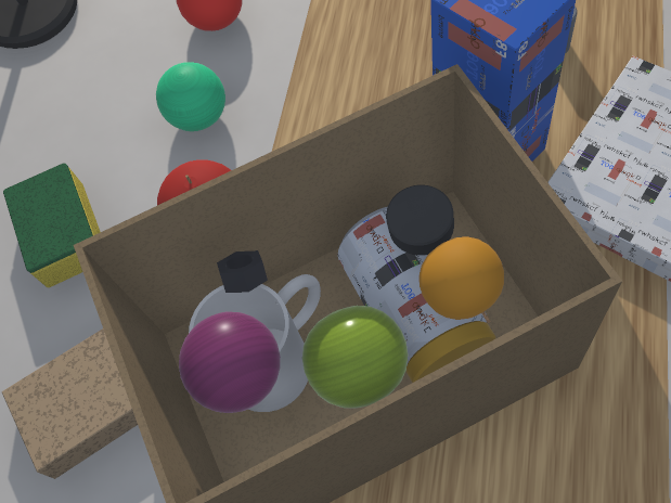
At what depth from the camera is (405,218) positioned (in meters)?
0.564

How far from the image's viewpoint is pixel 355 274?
600mm

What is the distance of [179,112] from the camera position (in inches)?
28.09

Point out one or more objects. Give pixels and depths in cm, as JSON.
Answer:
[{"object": "cylinder", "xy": [420, 219], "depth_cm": 56.2}, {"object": "box", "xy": [71, 407], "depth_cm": 61.0}]

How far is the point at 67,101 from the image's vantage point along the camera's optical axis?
31.60 inches

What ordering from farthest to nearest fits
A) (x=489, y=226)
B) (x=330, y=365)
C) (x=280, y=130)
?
1. (x=280, y=130)
2. (x=489, y=226)
3. (x=330, y=365)

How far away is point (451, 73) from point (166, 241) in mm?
241

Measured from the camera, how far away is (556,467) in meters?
0.569

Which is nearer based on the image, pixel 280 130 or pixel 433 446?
pixel 433 446

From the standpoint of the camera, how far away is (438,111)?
572 mm

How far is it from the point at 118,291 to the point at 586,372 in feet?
1.224

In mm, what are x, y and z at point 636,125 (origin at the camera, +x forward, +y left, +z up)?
(664, -272, 114)

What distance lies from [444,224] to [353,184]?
3.47 inches

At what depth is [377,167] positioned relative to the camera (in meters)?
0.598

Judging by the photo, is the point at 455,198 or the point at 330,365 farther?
the point at 455,198

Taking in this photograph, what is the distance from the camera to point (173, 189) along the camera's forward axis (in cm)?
64.6

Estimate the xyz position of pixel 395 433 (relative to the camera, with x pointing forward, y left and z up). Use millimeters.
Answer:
(497, -40, -121)

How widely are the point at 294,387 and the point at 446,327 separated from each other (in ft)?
0.447
